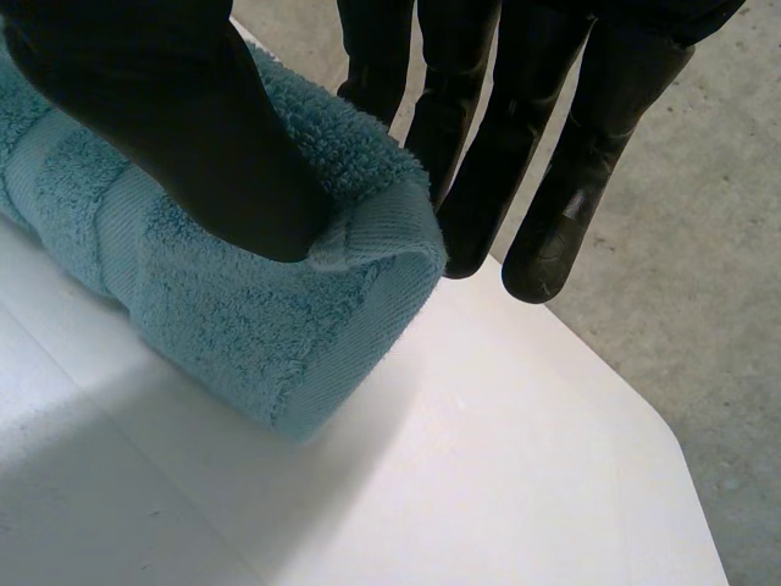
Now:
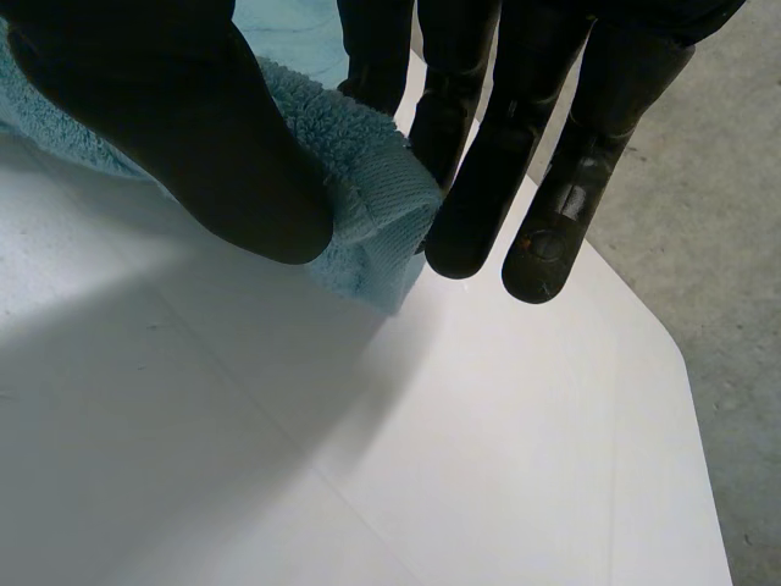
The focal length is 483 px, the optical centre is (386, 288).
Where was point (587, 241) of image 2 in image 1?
[568, 328]
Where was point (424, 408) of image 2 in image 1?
[433, 553]
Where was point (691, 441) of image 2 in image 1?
[701, 536]
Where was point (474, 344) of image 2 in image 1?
[475, 467]
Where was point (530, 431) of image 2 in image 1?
[541, 559]
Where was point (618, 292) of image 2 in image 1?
[604, 378]
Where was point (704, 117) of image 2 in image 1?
[663, 209]
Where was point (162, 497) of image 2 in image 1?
out of view
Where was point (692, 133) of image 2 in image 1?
[654, 224]
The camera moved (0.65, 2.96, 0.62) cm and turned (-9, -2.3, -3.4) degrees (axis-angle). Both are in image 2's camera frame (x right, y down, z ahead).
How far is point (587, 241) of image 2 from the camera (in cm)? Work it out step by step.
Same point in image 1: (568, 328)
Lens distortion: small
With the camera's turn undone = (568, 328) rotated by (9, 2.3, 3.4) degrees = (590, 264)
Parallax in y = 264 − 241 = 23 px
Pixels from centre = 264 − 288 = -24 px
Depth = (focal length × move down − pixels from centre × move ahead) ÷ parallax = (483 × 2.96 − (-24) × 0.62) ÷ 23 = (1429.68 − (-14.88)) ÷ 23 = 1444.56 ÷ 23 = 62.8 cm
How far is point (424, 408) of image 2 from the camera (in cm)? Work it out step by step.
Same point in image 1: (433, 553)
Lens distortion: small
With the camera's turn undone = (433, 553) rotated by (9, 2.3, 3.4) degrees = (436, 465)
Parallax in y = 465 − 408 = 57 px
Pixels from centre = 465 − 288 = 177 px
Depth = (focal length × move down − pixels from centre × move ahead) ÷ parallax = (483 × 2.96 − 177 × 0.62) ÷ 57 = (1429.68 − 109.74) ÷ 57 = 1319.94 ÷ 57 = 23.2 cm
